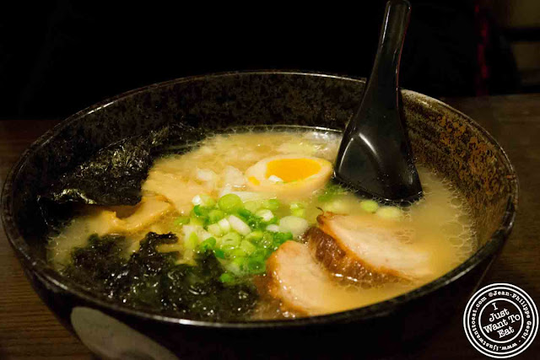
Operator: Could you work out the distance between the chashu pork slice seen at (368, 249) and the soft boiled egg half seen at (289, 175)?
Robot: 94 mm.
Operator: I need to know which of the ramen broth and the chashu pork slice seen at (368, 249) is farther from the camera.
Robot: The ramen broth.
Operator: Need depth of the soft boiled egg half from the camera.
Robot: 467 mm.
